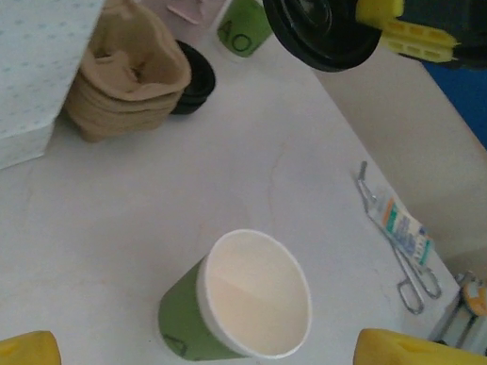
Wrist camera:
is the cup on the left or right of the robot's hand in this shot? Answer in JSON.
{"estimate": "right"}
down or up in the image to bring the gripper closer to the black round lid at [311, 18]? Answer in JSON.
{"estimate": "up"}
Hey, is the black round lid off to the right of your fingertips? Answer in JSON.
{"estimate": true}
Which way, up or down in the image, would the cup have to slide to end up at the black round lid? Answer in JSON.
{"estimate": "up"}
